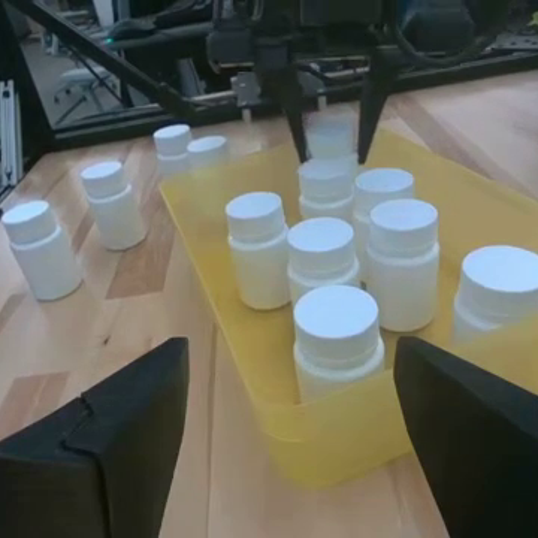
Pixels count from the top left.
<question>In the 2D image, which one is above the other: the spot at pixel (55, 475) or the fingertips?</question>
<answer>the fingertips</answer>
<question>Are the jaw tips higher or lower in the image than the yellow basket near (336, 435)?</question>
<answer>higher</answer>
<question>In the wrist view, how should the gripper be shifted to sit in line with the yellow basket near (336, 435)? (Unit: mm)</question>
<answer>25 to the right; 75 down</answer>
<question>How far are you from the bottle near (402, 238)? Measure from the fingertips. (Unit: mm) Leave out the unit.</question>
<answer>165</answer>
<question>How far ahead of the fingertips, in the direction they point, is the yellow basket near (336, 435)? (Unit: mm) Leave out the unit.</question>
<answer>64</answer>
